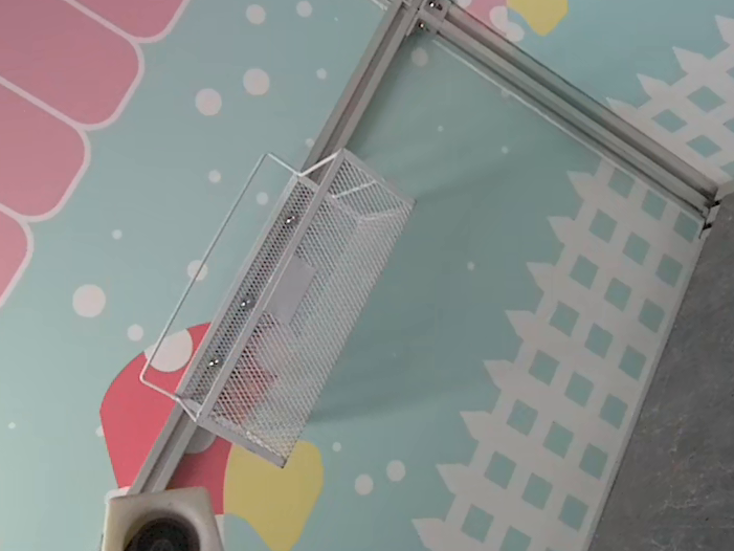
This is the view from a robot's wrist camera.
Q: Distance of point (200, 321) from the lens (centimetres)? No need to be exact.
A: 73 centimetres
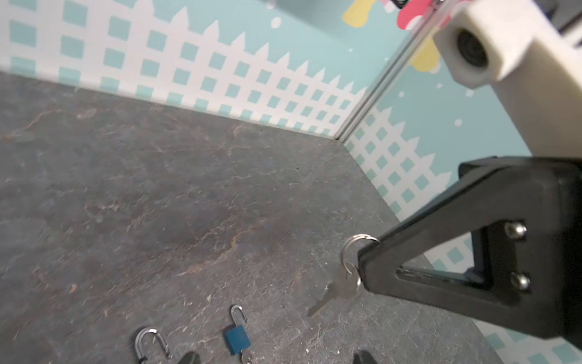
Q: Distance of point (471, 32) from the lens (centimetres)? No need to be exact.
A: 13 centimetres
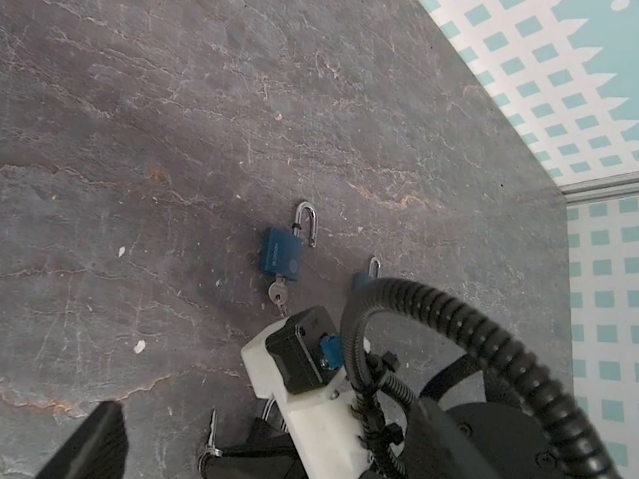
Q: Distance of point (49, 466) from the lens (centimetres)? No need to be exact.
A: 7 centimetres
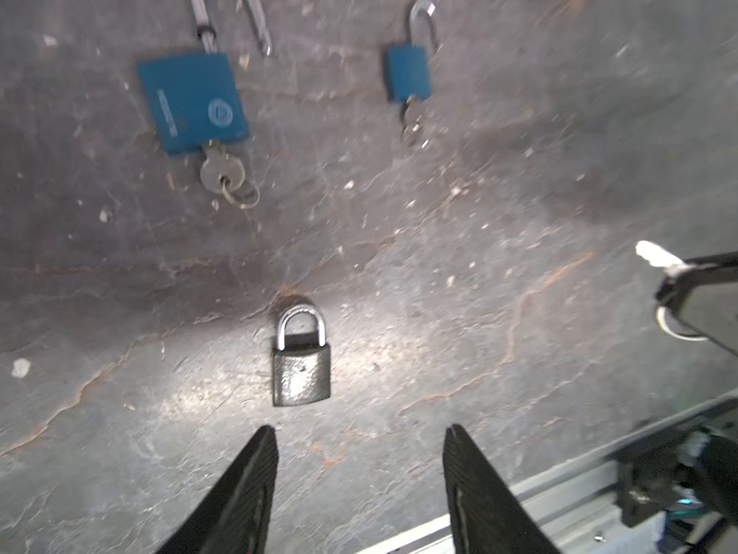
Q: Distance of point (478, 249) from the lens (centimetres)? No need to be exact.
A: 21 centimetres
